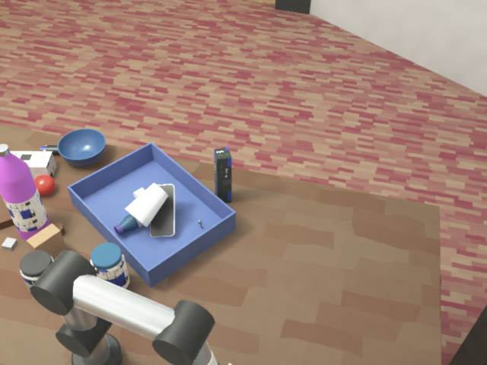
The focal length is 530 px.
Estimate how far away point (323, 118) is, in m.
3.276
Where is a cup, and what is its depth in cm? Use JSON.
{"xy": [148, 204], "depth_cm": 144.6}
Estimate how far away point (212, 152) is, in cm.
303.9
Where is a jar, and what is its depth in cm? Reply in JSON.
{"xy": [110, 264], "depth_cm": 129.2}
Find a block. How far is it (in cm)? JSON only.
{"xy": [10, 244], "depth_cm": 147.2}
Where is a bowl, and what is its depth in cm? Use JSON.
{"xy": [82, 147], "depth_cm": 176.7}
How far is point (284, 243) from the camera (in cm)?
151.1
